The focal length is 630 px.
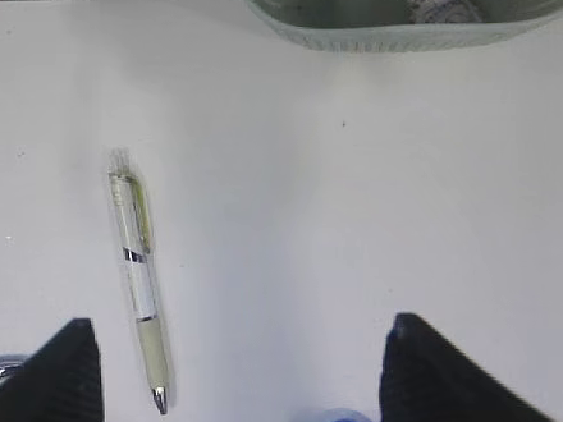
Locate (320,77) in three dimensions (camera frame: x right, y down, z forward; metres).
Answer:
(0.021, -0.073, 0.342)

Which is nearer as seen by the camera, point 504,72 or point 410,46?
point 410,46

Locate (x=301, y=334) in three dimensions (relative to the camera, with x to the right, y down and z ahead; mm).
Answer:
(11, 68, 348)

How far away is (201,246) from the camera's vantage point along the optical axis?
0.352 metres

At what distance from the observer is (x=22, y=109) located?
0.360 metres

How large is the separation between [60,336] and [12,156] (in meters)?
0.288

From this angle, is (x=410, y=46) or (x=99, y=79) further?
(x=99, y=79)

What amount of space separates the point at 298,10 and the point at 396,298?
0.164 meters

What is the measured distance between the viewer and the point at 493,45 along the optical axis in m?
0.332

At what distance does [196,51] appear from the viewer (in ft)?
1.144

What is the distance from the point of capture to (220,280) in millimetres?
352

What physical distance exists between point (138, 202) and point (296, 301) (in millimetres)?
104

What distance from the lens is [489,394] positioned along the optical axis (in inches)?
3.52

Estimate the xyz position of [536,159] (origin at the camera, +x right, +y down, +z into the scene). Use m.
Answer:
(0.130, -0.027, 0.332)

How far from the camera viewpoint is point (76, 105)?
357 millimetres

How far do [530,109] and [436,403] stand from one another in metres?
0.273

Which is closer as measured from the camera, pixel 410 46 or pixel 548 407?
pixel 410 46

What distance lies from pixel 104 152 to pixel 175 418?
0.518 ft

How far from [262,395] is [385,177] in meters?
0.139

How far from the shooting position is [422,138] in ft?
1.108

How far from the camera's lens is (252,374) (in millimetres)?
352
